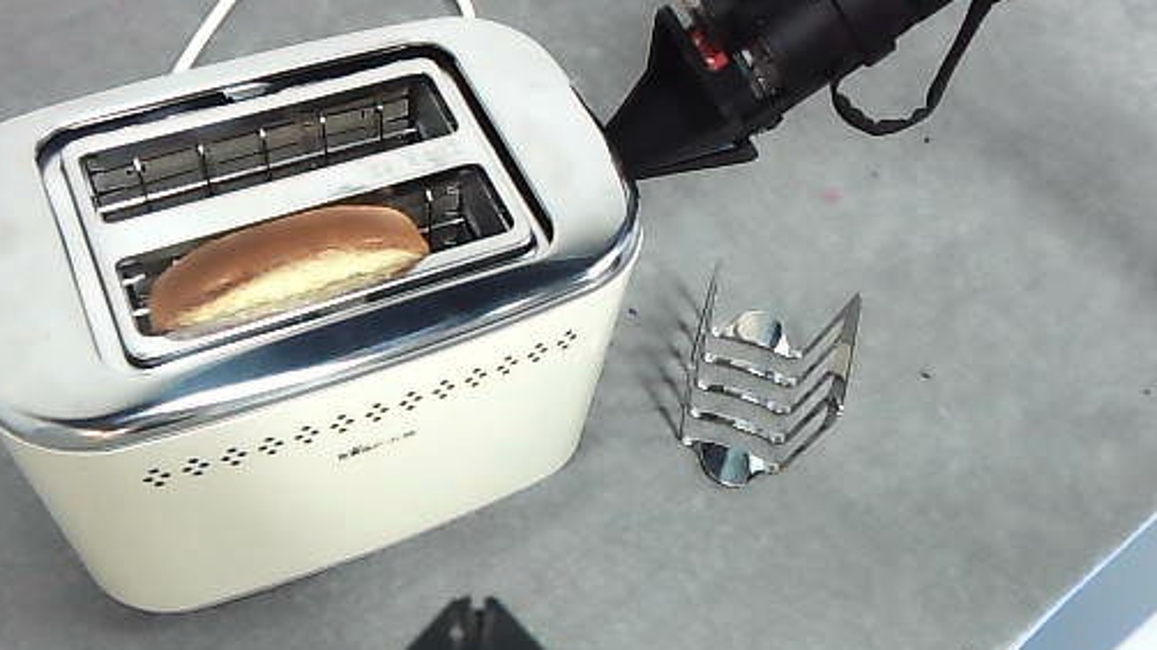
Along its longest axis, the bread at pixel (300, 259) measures 9.4 centimeters.
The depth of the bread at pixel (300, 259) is 35.0 centimeters.
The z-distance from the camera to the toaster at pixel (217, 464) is 36.6 centimeters.
